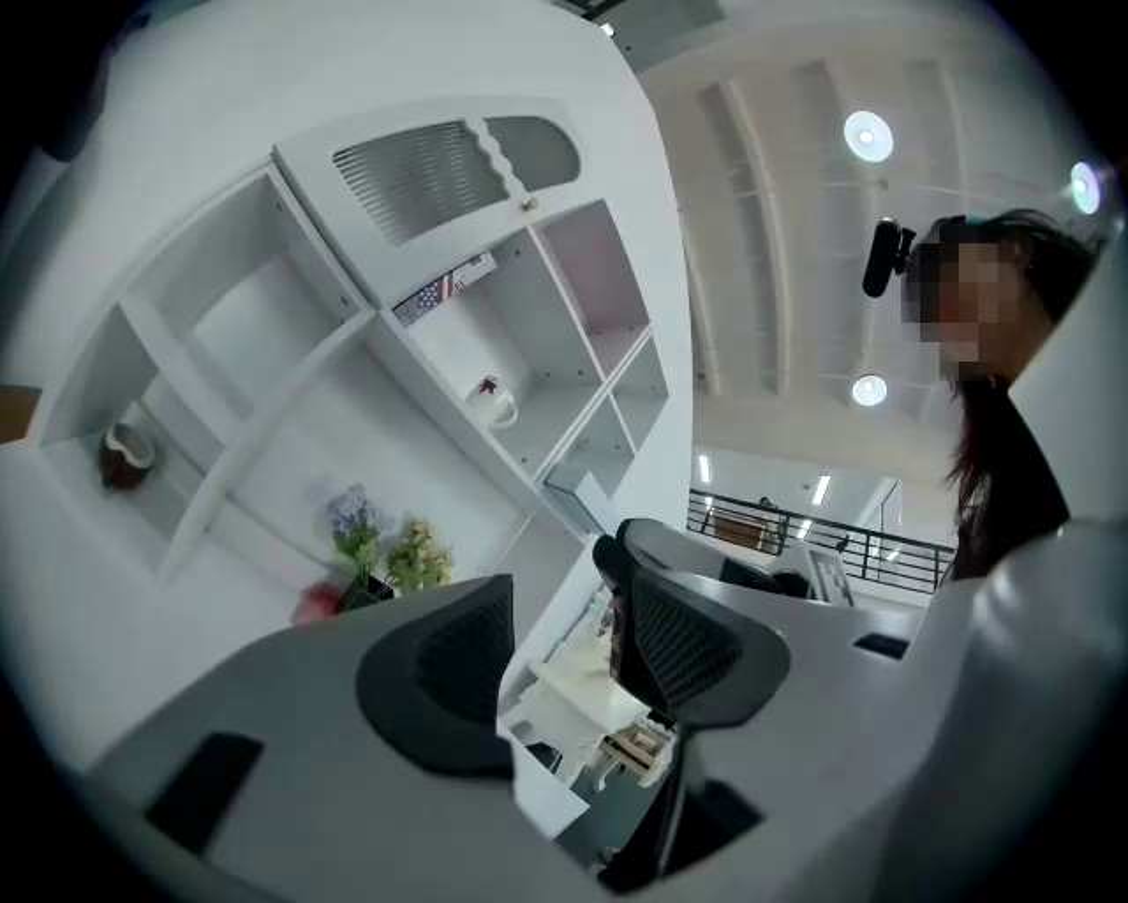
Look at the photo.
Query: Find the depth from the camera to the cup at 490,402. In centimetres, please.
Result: 49.2
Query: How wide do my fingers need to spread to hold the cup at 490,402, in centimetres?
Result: 10.3
